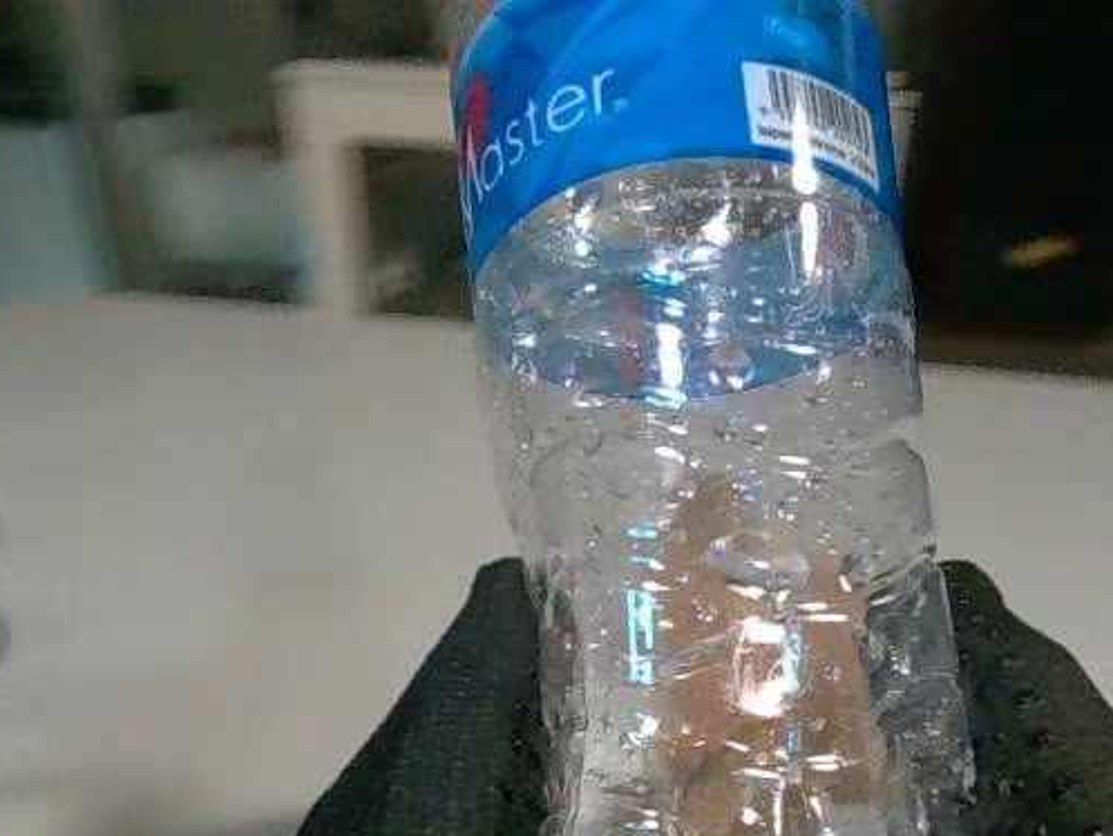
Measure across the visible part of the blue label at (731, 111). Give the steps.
Physical size: about 4.6 cm
Endpoints: (459, 140), (886, 95)
Apparent size = sqrt((886 - 459)^2 + (140 - 95)^2) = 429 px
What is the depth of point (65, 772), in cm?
29.7
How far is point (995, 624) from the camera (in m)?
0.083
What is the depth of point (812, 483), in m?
0.084
